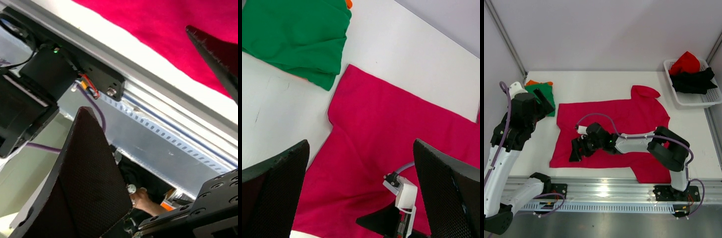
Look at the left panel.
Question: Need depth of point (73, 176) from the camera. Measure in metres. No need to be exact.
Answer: about 0.08 m

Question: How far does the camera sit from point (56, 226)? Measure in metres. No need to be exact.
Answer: about 0.06 m

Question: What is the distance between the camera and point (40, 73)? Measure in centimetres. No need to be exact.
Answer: about 28 cm

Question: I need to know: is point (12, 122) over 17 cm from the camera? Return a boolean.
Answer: true

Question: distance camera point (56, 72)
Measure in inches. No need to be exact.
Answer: about 11 in

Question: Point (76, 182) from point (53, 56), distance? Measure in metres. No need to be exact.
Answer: about 0.26 m

